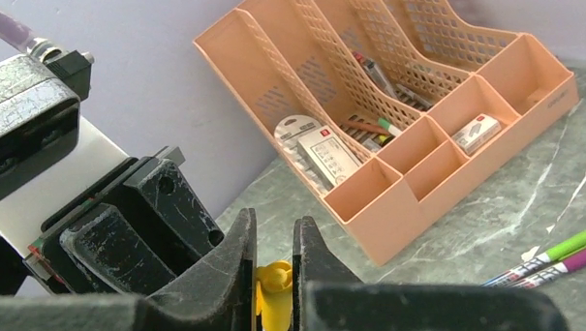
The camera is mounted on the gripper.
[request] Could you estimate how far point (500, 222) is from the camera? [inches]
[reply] I'd say 17.8 inches.
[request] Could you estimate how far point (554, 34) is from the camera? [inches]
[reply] I'd say 22.8 inches.
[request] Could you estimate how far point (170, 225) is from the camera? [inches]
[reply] I'd say 7.0 inches.
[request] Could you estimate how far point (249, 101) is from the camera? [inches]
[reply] I'd say 27.2 inches.
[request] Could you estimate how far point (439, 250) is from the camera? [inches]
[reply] I'd say 18.6 inches.
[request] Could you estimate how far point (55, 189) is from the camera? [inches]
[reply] I'd say 6.7 inches.
